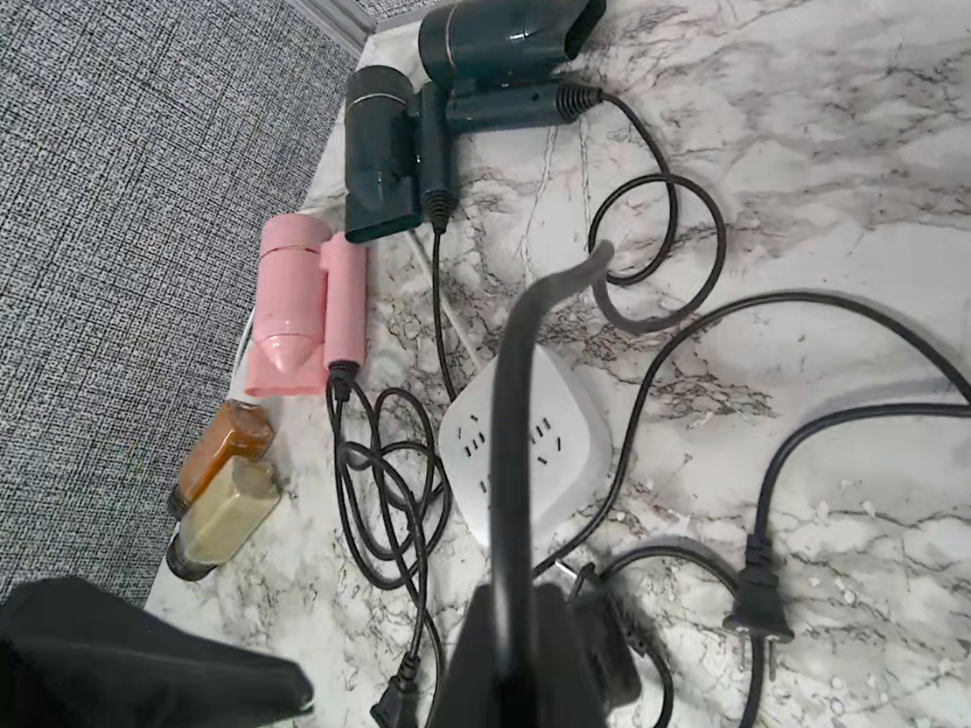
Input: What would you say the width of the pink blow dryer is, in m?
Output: 0.097 m
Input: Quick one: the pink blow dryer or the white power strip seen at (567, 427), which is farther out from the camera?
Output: the pink blow dryer
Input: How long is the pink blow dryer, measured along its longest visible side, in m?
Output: 0.158 m
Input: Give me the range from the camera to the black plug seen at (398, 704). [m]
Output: 0.358 m
